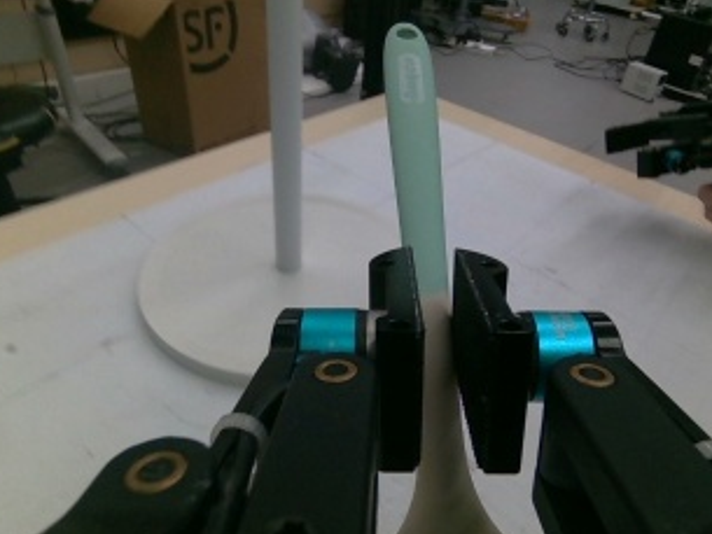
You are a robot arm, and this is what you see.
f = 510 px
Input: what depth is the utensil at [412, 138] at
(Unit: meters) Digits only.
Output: 0.130
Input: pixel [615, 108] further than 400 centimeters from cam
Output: no
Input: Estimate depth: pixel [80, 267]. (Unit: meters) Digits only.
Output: 0.380
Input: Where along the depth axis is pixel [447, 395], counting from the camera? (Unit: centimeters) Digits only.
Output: 9.6
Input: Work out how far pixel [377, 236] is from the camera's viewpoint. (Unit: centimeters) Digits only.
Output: 41.5
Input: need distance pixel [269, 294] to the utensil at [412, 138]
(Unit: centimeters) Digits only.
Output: 24.1
